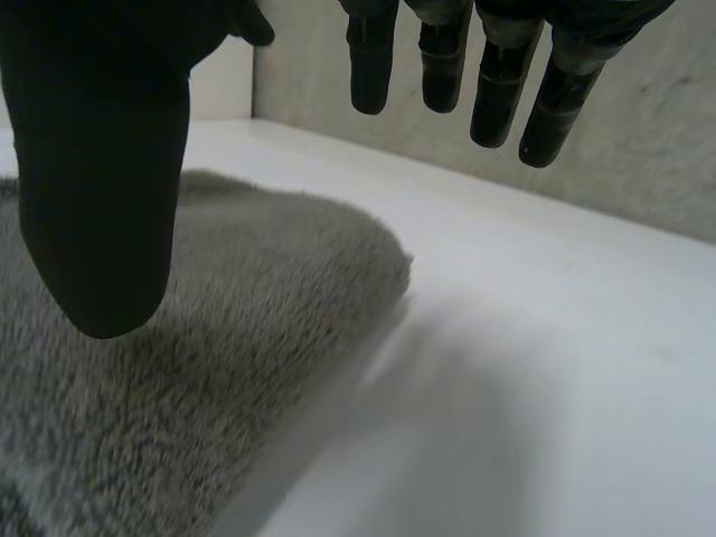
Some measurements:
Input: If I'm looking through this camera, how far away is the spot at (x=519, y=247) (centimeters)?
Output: 40.3
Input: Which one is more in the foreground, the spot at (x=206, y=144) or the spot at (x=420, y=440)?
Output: spot at (x=420, y=440)
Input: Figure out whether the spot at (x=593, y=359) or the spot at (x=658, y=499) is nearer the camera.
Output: spot at (x=658, y=499)
